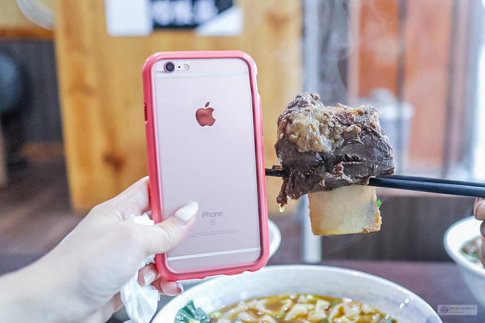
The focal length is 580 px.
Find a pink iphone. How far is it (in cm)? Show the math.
Pixel: (207, 159)
Edge pixels: (193, 53), (220, 271)
Size in the image = sqrt((220 - 193)^2 + (271 - 53)^2) = 220 px
True size ≈ 14.4 cm
Distance = focal length * true size / size in the image = 580 * 14.4 / 220 = 38.0 cm
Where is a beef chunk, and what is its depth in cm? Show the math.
Pixel: (329, 146)
Edge pixels: (276, 150), (389, 143)
Size in the image = sqrt((389 - 276)^2 + (150 - 143)^2) = 113 px
True size ≈ 7.0 cm
Distance = focal length * true size / size in the image = 580 * 7.0 / 113 = 35.9 cm
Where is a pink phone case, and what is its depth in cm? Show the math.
Pixel: (156, 163)
Edge pixels: (189, 53), (218, 274)
Size in the image = sqrt((218 - 189)^2 + (274 - 53)^2) = 223 px
True size ≈ 14.6 cm
Distance = focal length * true size / size in the image = 580 * 14.6 / 223 = 38.0 cm
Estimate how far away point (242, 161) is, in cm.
38.1
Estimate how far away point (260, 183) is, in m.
0.38
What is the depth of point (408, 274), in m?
0.49
